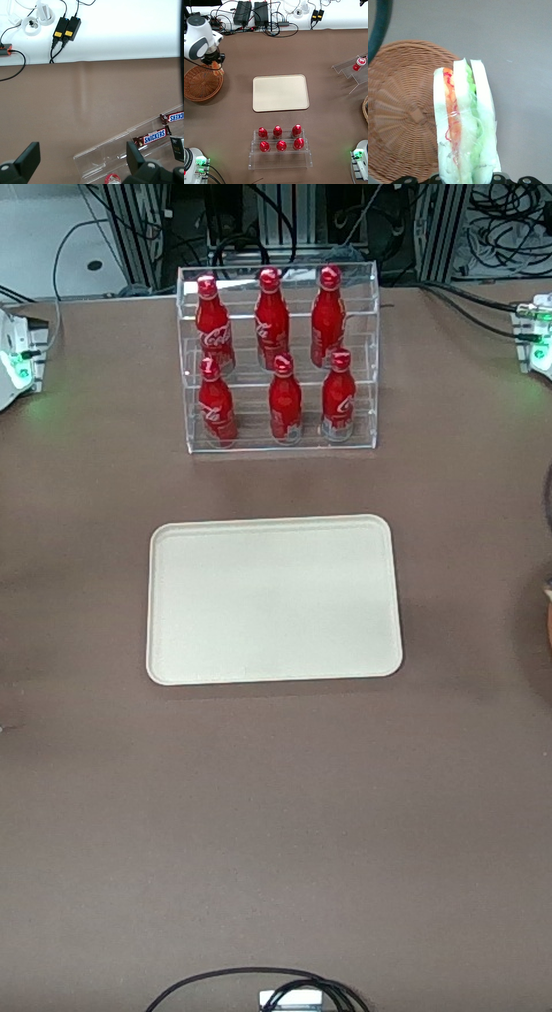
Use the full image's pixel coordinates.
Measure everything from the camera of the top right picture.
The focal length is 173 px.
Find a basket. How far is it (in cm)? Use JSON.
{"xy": [391, 120], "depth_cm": 37.8}
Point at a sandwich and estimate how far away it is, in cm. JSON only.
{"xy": [465, 138], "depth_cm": 12.1}
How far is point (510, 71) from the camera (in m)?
0.356
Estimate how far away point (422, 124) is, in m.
0.369
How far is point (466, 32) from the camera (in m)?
0.360
